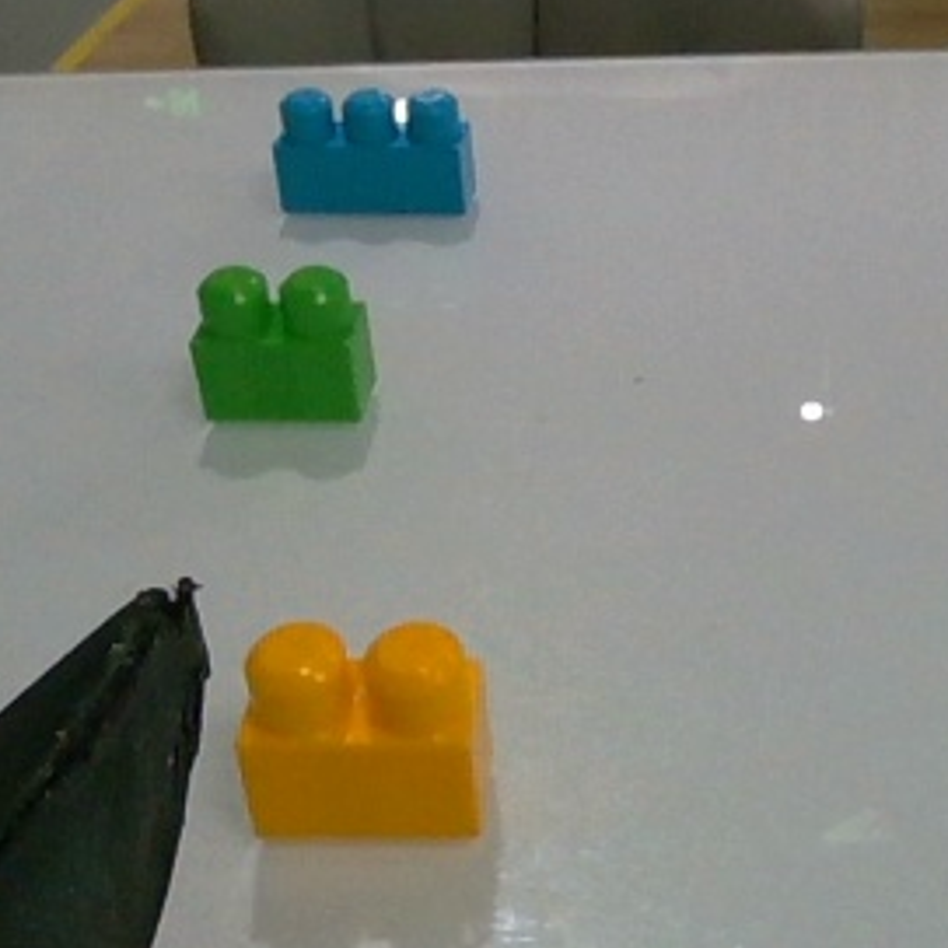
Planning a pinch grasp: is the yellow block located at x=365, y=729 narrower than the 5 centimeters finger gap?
no

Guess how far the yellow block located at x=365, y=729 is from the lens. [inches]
14.4 inches

